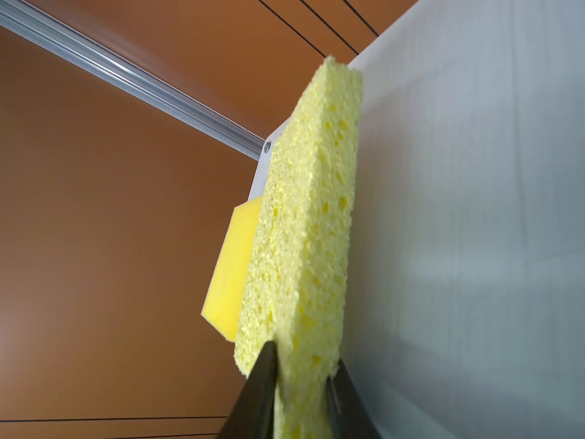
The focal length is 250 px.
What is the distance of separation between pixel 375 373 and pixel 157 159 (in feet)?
1.946

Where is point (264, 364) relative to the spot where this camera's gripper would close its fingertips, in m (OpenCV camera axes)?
(-0.010, -0.005, -0.016)

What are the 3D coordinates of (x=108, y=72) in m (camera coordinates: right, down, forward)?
(-0.368, -0.276, 0.495)

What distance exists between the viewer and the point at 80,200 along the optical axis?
48.9 centimetres

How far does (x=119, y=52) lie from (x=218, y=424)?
0.805m

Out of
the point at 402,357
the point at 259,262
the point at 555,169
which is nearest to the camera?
the point at 555,169

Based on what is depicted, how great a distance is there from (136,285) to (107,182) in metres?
0.209

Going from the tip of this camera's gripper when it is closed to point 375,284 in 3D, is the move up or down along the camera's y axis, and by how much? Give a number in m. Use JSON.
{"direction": "up", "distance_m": 0.024}

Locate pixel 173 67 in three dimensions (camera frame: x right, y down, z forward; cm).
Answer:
(-22.7, -27.2, 47.0)

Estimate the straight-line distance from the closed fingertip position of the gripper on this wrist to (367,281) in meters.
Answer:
0.039

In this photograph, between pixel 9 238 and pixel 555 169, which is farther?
pixel 9 238

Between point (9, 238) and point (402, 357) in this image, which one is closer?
point (402, 357)

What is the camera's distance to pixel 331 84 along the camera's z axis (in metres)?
0.082

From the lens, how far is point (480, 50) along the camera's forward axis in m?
0.091

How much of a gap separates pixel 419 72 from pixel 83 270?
62.2 centimetres

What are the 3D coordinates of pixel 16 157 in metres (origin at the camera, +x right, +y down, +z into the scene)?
(-0.490, -0.103, 0.446)

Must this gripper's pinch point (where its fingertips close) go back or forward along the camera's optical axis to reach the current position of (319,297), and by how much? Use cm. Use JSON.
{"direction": "back", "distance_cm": 2.5}

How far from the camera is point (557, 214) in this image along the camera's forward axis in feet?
0.195

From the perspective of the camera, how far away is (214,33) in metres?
0.360

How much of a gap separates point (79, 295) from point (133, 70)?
432 millimetres

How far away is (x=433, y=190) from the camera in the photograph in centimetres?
9.0

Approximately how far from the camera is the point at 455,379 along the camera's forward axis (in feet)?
0.222

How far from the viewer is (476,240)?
7.3 cm

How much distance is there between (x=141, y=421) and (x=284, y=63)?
72.2 centimetres

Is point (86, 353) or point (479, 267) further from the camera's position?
point (86, 353)

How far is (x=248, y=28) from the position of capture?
33.4 cm

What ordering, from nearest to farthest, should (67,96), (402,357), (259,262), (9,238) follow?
(402,357) → (259,262) → (9,238) → (67,96)
